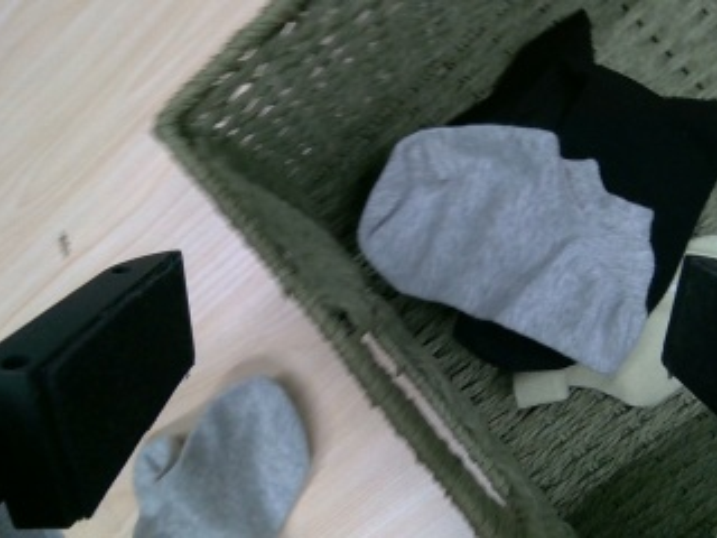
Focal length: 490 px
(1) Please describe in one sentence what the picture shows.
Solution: The picture shows a green woven basket holding a grey sock, black fabric and a cream-coloured item, with another grey sock on the pale wood-grain surface beside it and dark gripper parts at the edges.
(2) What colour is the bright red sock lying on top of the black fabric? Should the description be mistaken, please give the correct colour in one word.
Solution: Grey
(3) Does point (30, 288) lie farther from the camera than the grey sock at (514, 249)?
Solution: yes
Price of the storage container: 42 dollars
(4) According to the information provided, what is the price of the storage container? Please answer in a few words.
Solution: 42 dollars
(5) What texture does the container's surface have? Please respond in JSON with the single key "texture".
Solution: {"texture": "woven"}
